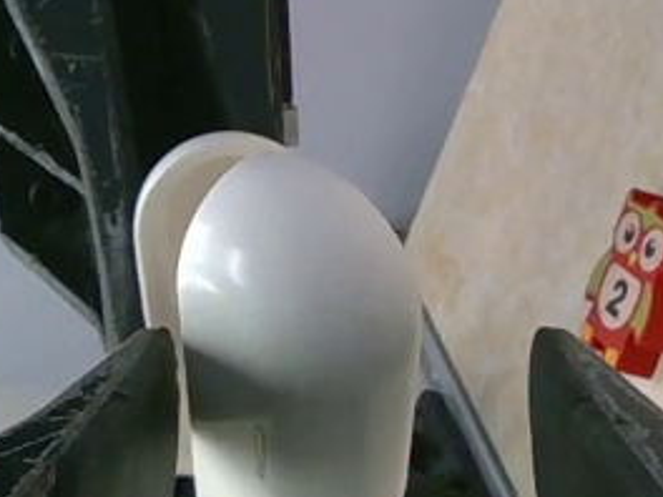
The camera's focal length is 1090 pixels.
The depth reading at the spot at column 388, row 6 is 75 centimetres.
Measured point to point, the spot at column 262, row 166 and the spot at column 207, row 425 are 3 centimetres apart.
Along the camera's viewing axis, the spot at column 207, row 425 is 14 centimetres out.
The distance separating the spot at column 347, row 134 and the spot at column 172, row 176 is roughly 66 centimetres.
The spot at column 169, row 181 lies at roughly 14 centimetres from the camera.
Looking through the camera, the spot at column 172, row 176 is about 14 centimetres away.
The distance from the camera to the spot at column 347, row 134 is 79 centimetres.
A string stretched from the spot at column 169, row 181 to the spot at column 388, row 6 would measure 64 centimetres.
